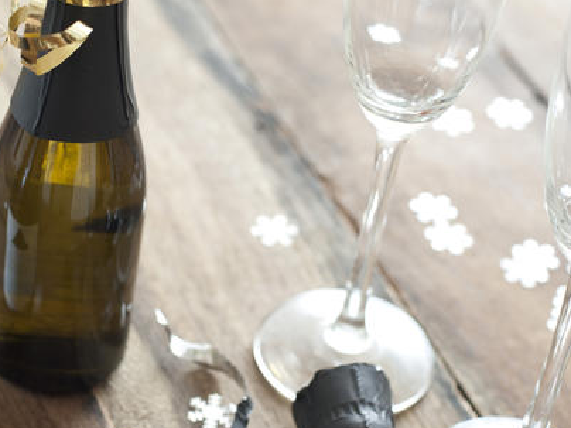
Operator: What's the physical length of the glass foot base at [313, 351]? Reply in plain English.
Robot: At full length, the glass foot base at [313, 351] measures close to 6.8 centimetres.
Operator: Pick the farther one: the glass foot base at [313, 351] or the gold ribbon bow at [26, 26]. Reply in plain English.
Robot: When the glass foot base at [313, 351] and the gold ribbon bow at [26, 26] are compared by camera distance, the farther is the glass foot base.
